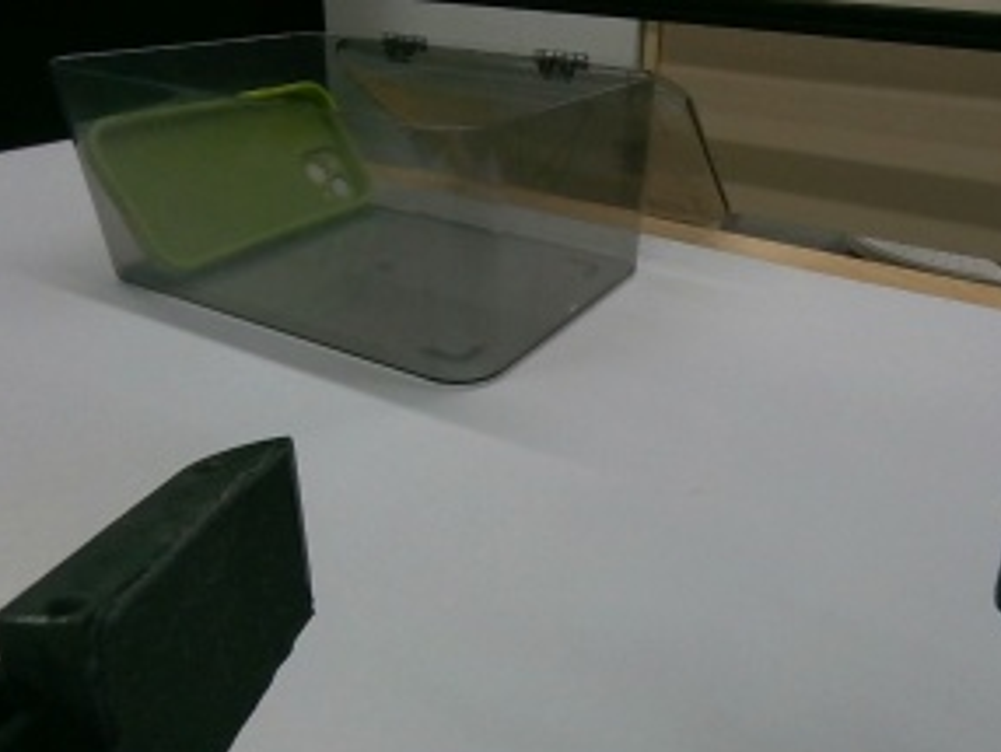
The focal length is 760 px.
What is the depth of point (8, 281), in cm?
36.7
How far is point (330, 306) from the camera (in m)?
0.30
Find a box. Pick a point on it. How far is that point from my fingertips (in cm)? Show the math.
Where the fingertips would meet: at (643, 463), depth ≈ 11.2 cm
Box: at (421, 299), depth ≈ 27.8 cm
Forward = object depth − fingertip depth = 27.8 − 11.2 = 16.6 cm
Right of the fingertips ≈ -6.8 cm
Down from the fingertips ≈ -5.0 cm
Total distance = √(forward² + right² + down²) = √(16.6² + (-6.8)² + (-5.0)²) = 18.6 cm
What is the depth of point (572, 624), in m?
0.20
